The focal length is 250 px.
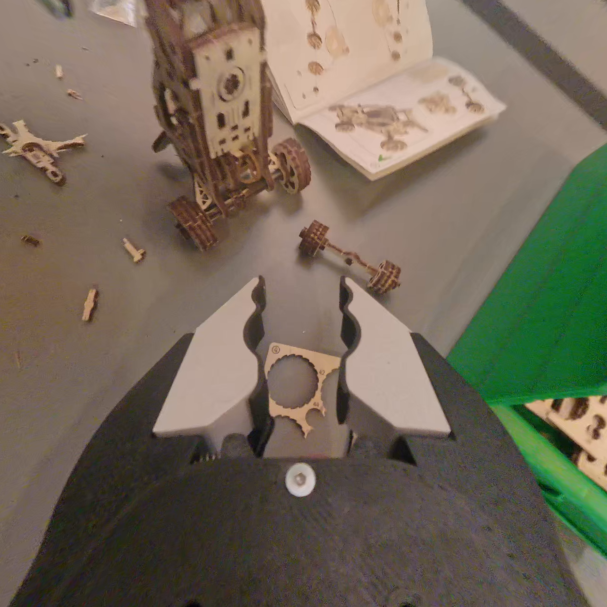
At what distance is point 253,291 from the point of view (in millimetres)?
117

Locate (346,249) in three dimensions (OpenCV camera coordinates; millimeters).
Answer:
(31, -39, 186)

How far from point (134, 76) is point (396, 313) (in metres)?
0.260

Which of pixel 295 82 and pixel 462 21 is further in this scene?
pixel 462 21

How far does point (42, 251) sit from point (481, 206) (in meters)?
0.317

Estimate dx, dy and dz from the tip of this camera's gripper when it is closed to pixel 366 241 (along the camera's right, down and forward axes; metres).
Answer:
(0.047, -0.032, 0.038)

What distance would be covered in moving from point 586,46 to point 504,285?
0.336 m

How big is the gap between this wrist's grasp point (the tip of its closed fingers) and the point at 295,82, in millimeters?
157

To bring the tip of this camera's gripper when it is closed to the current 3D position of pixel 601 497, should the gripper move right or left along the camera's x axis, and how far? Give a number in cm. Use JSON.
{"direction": "right", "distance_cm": 14.3}

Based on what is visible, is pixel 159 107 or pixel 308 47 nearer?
pixel 159 107

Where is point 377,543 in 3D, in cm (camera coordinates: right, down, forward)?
(1.2, 3.9, 4.2)

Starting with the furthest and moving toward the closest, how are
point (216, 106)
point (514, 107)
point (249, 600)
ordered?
point (514, 107) → point (216, 106) → point (249, 600)

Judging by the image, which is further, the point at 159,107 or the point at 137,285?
the point at 137,285

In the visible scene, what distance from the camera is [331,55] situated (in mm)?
197

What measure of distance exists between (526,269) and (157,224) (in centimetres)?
25.4

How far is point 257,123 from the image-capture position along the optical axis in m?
0.128

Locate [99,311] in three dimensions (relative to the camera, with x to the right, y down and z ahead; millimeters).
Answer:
(-121, 5, 152)

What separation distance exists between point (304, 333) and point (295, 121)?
0.165 m

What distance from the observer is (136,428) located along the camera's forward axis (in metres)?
0.062

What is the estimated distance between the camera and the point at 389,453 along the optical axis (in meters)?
0.066

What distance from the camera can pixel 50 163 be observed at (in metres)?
0.162

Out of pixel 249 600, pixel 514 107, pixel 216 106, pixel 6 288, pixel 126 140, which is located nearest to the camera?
pixel 249 600

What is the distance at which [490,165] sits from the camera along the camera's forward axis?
22.6cm

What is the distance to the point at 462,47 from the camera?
0.829 ft

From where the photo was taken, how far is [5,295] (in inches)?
5.72

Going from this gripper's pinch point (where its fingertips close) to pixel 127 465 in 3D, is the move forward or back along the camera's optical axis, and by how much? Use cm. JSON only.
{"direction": "back", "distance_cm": 9.8}
